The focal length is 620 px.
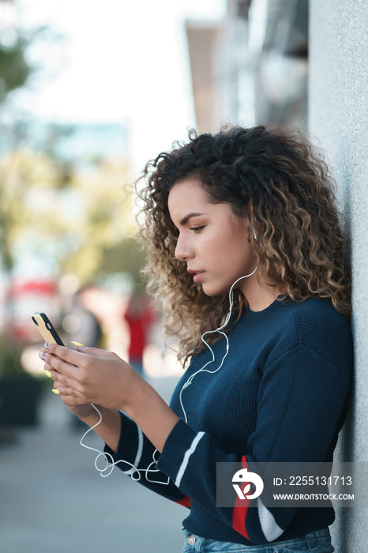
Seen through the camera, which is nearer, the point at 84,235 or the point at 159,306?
the point at 159,306

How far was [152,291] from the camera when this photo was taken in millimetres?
2559

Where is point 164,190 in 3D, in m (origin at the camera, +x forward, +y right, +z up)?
(2.01, -0.06, 0.28)

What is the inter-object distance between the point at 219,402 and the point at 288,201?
0.58 m

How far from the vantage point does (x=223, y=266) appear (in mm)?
1733

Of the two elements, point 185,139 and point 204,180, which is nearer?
point 204,180

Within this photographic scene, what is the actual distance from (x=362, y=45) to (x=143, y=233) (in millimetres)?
1106

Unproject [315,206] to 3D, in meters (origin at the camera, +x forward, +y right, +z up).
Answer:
(1.78, 0.38, 0.20)

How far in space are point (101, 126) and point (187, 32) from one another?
43.1 feet

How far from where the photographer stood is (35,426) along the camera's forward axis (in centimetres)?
892

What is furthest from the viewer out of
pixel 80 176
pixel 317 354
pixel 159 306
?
pixel 80 176

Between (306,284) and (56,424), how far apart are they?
8.20 metres

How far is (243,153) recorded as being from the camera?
5.87 feet

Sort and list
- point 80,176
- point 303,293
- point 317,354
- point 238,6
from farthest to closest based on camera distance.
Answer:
point 80,176, point 238,6, point 303,293, point 317,354

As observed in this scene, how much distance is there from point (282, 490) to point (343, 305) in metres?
0.53

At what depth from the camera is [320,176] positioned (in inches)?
74.1

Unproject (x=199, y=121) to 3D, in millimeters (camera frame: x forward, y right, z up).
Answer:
(18844, 468, 4715)

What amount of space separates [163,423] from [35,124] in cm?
1068

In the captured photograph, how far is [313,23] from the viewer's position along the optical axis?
9.46 feet

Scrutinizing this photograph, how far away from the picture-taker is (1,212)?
1145 centimetres

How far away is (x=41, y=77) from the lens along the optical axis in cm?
1008

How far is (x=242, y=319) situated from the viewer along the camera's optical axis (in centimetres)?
189

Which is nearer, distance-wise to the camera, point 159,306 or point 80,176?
point 159,306
